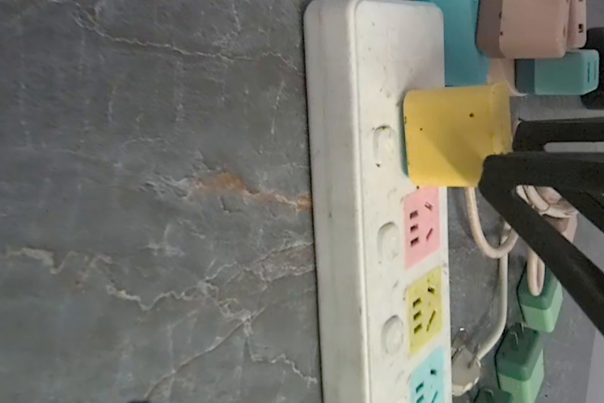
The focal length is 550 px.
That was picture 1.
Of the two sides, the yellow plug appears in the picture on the right.
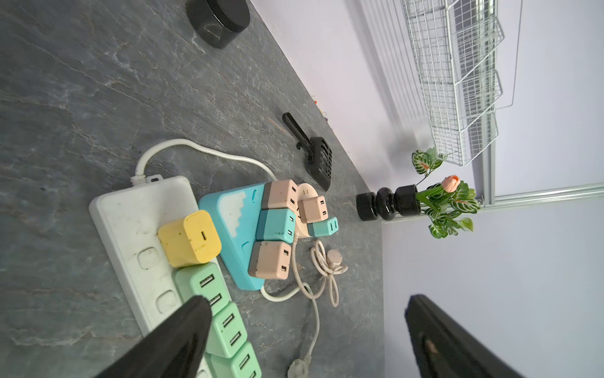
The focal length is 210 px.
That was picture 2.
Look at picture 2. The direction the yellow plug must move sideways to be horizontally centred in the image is right.
